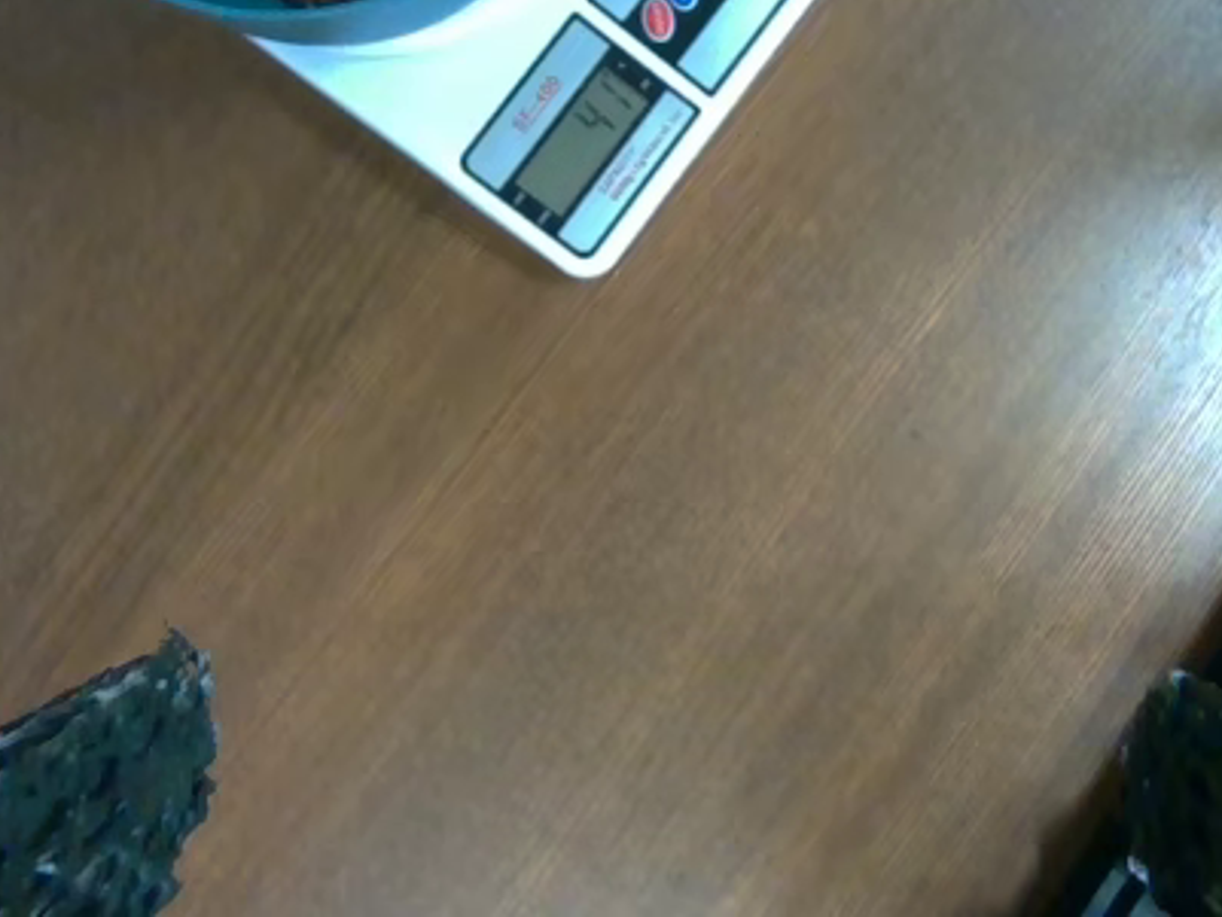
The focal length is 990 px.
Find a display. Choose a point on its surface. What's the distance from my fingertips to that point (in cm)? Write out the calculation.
Where the fingertips would meet: at (678, 721), depth ≈ 9.5 cm
Display: at (607, 108), depth ≈ 34.5 cm
Ahead = object depth - fingertip depth = 34.5 - 9.5 = 25.0 cm
Right of the fingertips ≈ -2.7 cm
Down from the fingertips ≈ -12.6 cm
Total distance = √(ahead² + right² + down²) = √(25.0² + (-2.7)² + (-12.6)²) = 28.1 cm
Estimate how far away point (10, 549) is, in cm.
34.3
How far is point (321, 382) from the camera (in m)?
0.352
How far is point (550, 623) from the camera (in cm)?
34.9
